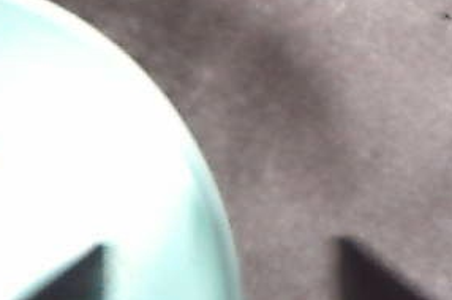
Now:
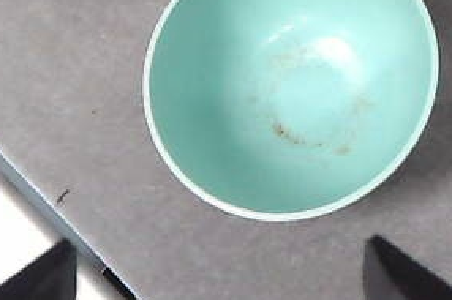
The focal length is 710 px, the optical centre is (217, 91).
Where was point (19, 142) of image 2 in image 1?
out of view
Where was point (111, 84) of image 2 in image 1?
out of view
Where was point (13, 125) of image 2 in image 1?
out of view
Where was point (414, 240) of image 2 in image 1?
out of view
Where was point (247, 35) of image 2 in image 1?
out of view
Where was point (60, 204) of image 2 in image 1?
out of view
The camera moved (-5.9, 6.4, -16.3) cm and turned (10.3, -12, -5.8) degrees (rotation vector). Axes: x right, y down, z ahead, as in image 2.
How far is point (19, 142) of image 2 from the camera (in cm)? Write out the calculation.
In image 1: out of view, so can't triangulate
Depth ≈ 37.9 cm
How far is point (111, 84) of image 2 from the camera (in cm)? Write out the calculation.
In image 1: out of view, so can't triangulate
Depth ≈ 37.2 cm
